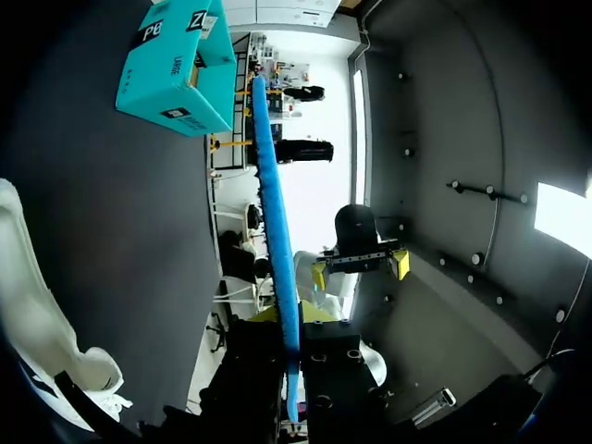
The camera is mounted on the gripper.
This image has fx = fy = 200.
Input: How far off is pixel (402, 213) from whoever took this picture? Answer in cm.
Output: approx. 300.9cm
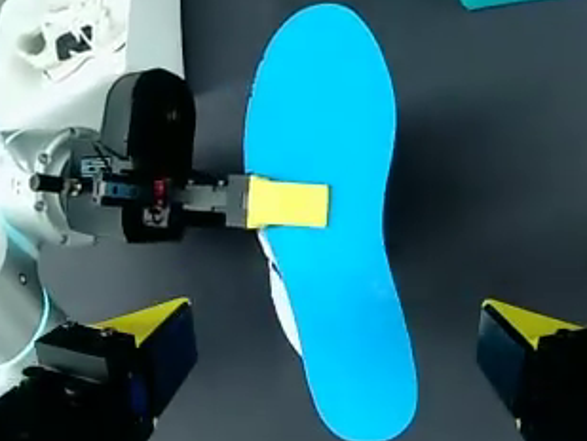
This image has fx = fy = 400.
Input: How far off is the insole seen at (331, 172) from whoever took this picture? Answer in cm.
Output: approx. 20.9cm
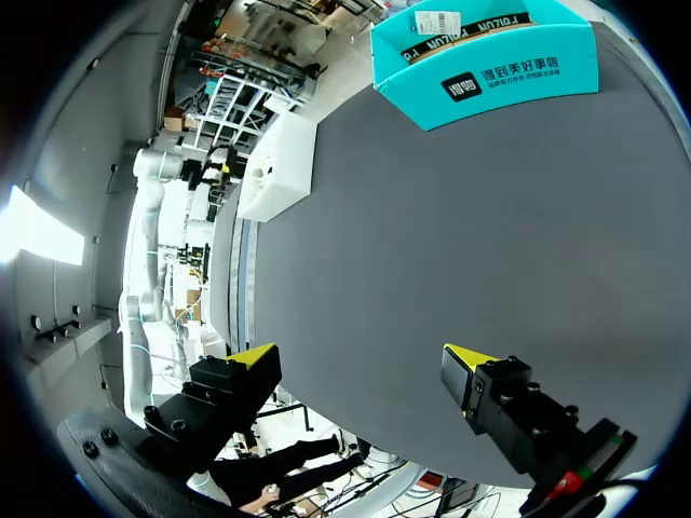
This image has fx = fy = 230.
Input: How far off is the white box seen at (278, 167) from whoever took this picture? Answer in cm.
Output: approx. 59.4cm
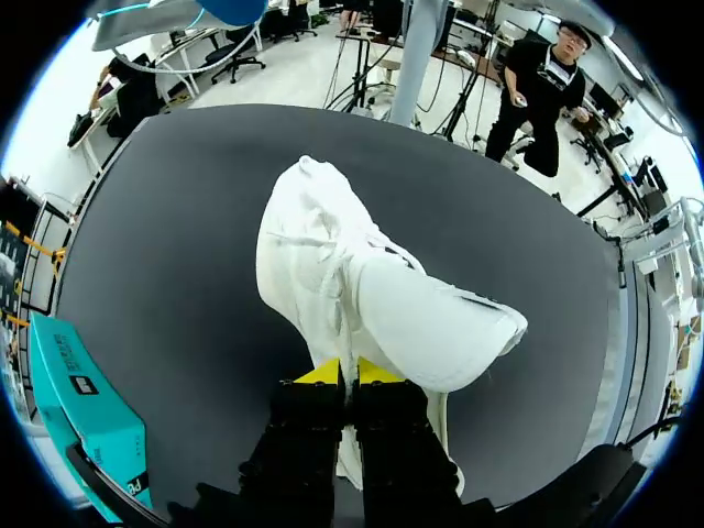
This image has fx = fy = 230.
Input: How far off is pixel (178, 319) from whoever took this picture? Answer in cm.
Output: approx. 27.2cm
